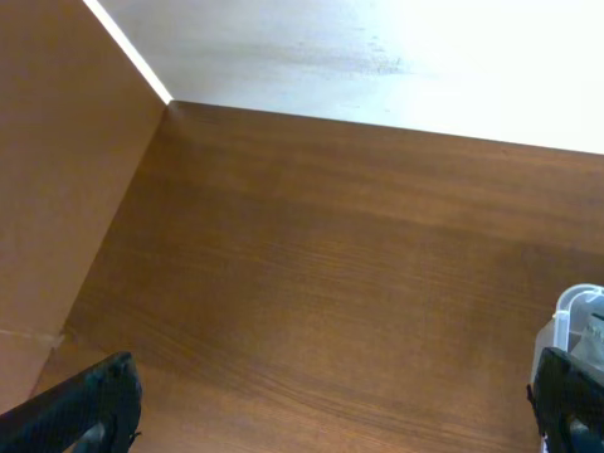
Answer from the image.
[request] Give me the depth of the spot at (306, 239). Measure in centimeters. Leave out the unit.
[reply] 59
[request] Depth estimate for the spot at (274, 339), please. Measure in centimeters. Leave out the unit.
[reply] 54
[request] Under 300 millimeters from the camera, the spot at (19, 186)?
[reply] no
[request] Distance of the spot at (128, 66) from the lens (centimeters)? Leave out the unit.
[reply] 66
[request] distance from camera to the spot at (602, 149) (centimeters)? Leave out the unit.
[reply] 52
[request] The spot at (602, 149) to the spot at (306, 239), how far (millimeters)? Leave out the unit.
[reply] 429
